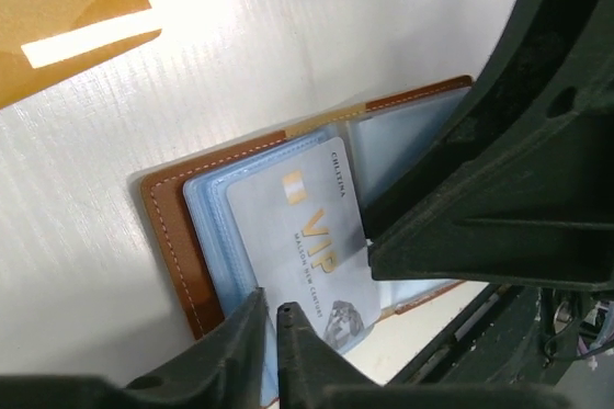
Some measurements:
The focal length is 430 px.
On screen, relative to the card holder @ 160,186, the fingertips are lower.
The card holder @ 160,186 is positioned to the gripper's left.
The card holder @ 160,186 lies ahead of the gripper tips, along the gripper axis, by 23 millimeters.
